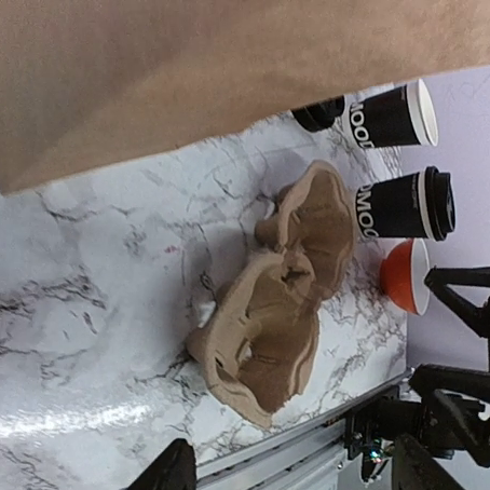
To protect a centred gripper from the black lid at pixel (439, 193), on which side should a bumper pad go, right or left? right
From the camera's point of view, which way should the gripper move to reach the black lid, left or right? right
